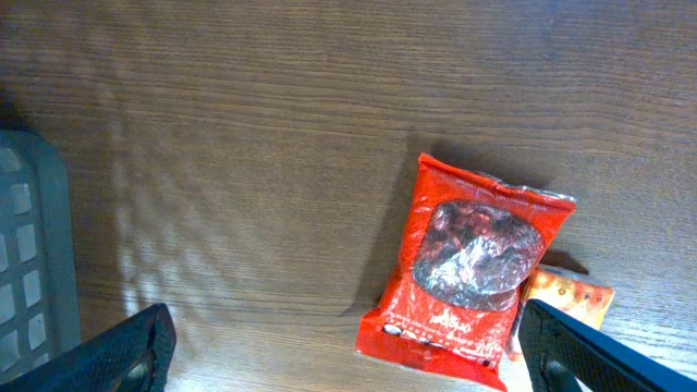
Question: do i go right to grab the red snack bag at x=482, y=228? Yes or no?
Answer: yes

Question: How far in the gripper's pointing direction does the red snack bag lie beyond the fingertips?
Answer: I'd say 5.5 inches.

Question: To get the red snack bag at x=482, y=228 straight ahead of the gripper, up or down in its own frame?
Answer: The gripper should go down.

